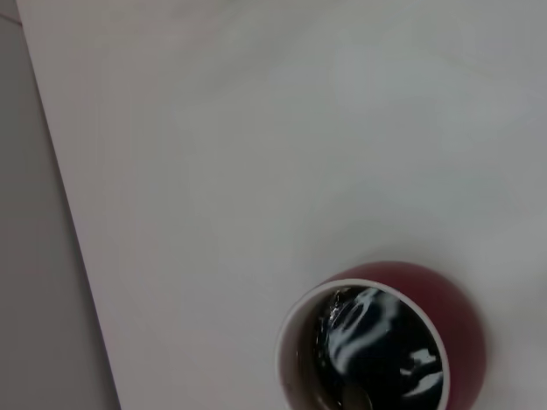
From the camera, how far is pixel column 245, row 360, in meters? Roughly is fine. Roughly 0.35 m.
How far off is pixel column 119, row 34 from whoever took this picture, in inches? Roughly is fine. Roughly 17 in.
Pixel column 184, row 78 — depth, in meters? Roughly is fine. Roughly 0.40 m.
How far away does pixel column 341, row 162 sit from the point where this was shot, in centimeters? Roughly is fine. Roughly 33 cm.
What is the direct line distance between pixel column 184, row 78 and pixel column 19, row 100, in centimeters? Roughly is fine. Roughly 17 cm.
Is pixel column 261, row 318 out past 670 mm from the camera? Nope.
